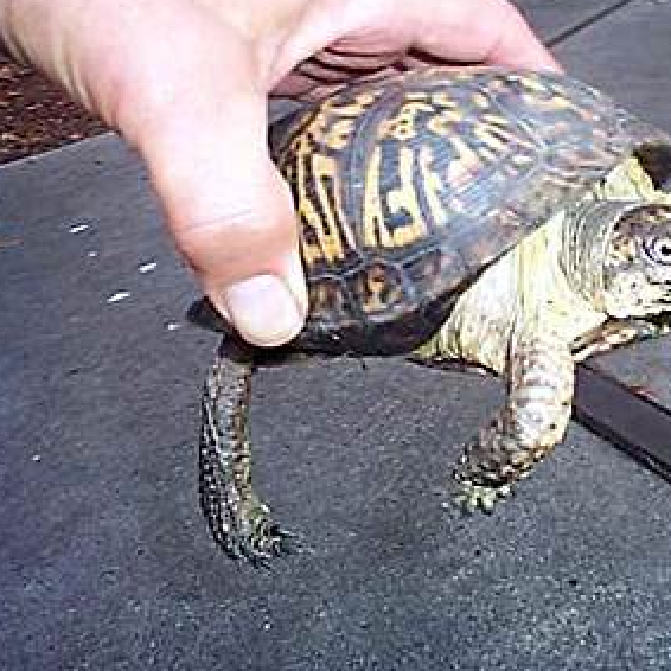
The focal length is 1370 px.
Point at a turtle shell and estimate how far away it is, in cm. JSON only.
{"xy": [437, 188], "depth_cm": 32.8}
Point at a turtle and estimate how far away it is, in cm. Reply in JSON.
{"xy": [480, 261], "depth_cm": 32.1}
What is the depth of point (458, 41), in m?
0.354
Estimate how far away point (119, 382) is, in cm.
44.9
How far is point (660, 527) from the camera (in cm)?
34.2
